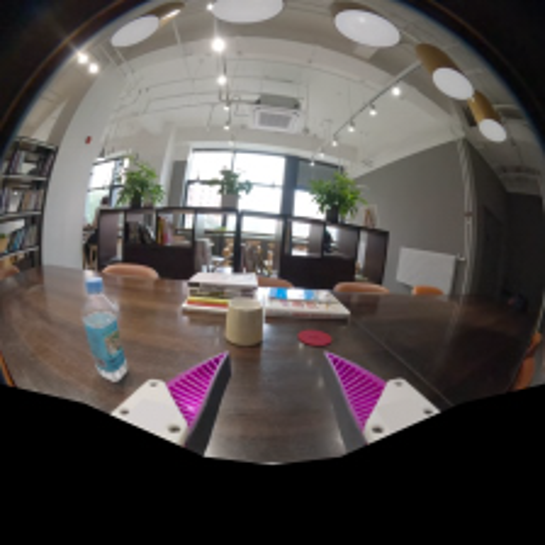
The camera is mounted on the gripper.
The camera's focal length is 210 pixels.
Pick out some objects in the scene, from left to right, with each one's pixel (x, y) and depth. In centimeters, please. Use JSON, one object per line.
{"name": "clear plastic water bottle", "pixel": [98, 312], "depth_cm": 22.7}
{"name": "orange chair", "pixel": [127, 268], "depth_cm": 98.7}
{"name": "green potted plant", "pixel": [139, 186], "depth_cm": 158.9}
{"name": "book", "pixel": [212, 281], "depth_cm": 70.3}
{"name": "green potted plant", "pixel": [229, 186], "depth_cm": 188.1}
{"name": "beige cup", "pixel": [244, 317], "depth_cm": 44.7}
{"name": "orange chair", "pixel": [263, 281], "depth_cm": 115.1}
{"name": "white air conditioner", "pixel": [271, 113], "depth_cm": 282.4}
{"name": "red round coaster", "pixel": [310, 336], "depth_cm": 52.5}
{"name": "green potted plant", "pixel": [336, 198], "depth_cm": 188.4}
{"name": "orange chair", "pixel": [368, 288], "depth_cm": 115.0}

